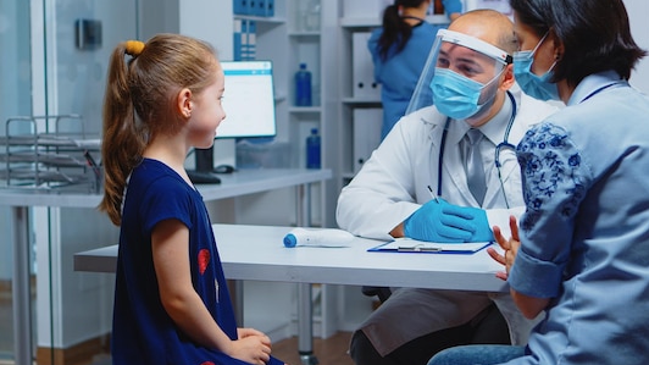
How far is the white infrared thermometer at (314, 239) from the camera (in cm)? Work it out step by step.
Endpoints: (282, 238), (354, 237)
Physical size ≈ 15.5 cm
Size in pixels = √((354 - 282)² + (238 - 237)²) = 72 px
Focal length ≈ 1020 px
Distance = focal length × physical size / size in pixels = 1020 × 15.5 / 72 = 219.6 cm
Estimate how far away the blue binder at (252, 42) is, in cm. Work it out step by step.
Endpoints: (251, 20), (251, 60)
Physical size ≈ 17.2 cm
Size in pixels = 60 - 20 = 40 px
Distance = focal length × physical size / size in pixels = 1020 × 17.2 / 40 = 438.6 cm
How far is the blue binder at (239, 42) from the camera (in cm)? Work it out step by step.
Endpoints: (240, 19), (240, 60)
Physical size ≈ 17.5 cm
Size in pixels = 60 - 19 = 41 px
Distance = focal length × physical size / size in pixels = 1020 × 17.5 / 41 = 435.4 cm
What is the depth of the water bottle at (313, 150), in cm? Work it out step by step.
Endpoints: (313, 128), (313, 168)
Physical size ≈ 18.9 cm
Size in pixels = 168 - 128 = 40 px
Distance = focal length × physical size / size in pixels = 1020 × 18.9 / 40 = 481.9 cm
